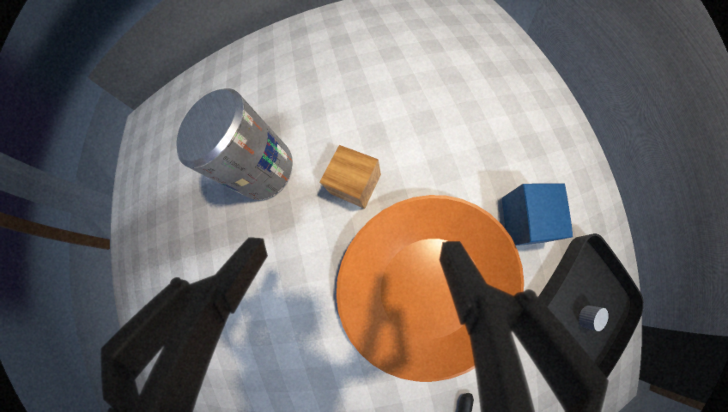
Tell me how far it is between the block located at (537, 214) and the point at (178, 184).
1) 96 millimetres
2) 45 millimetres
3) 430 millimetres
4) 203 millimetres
3
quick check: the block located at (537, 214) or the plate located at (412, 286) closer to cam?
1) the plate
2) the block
2
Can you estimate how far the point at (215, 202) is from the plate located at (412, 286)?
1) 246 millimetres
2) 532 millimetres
1
